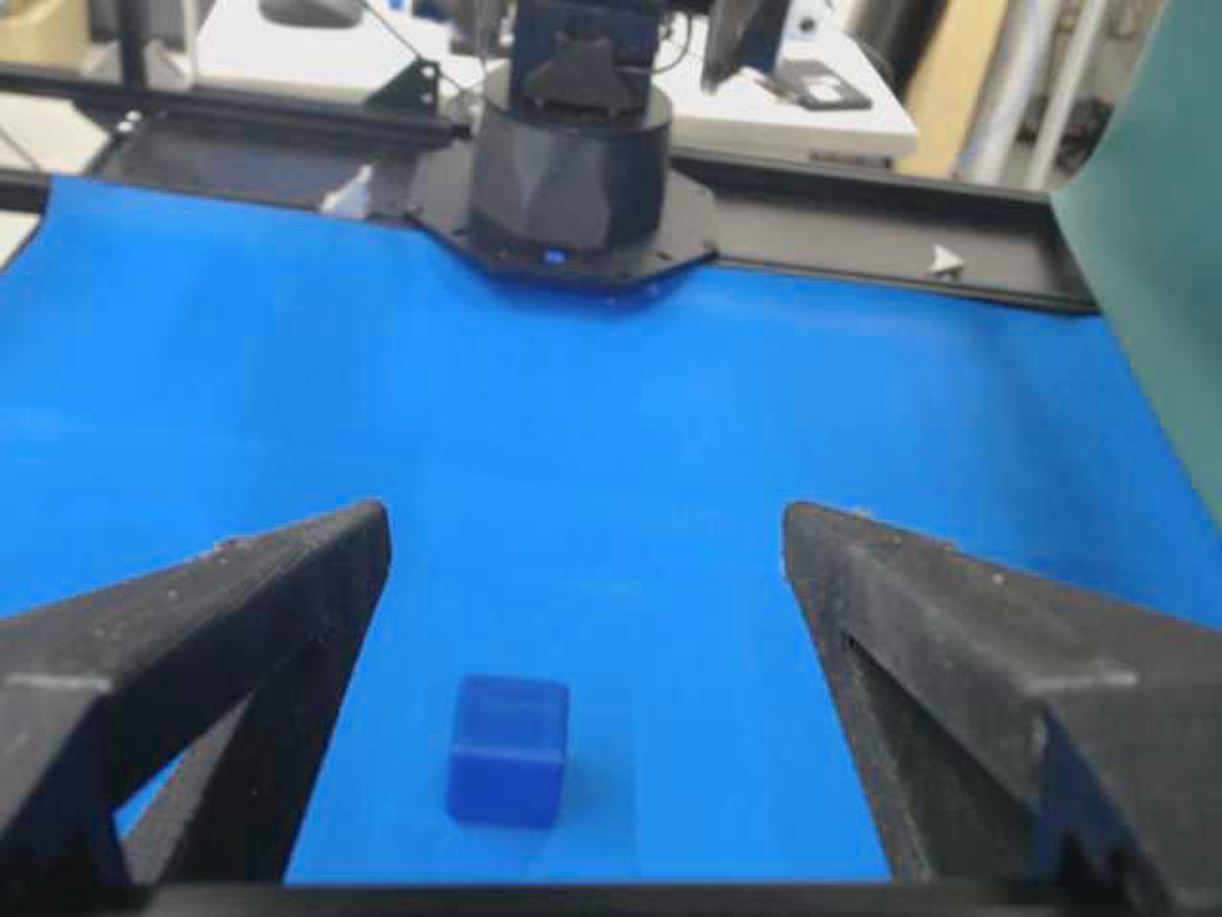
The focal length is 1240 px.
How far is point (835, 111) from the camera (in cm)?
118.5
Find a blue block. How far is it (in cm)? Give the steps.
Location: (508, 749)
Endpoints: (501, 825), (515, 679)
Span in the image = sqrt((515 - 501)^2 + (825 - 679)^2) = 147 px
Real span: about 5.3 cm
Depth = focal length * real span / span in the image = 1240 * 5.3 / 147 = 44.7 cm
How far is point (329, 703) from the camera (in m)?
0.139
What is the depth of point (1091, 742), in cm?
9.0
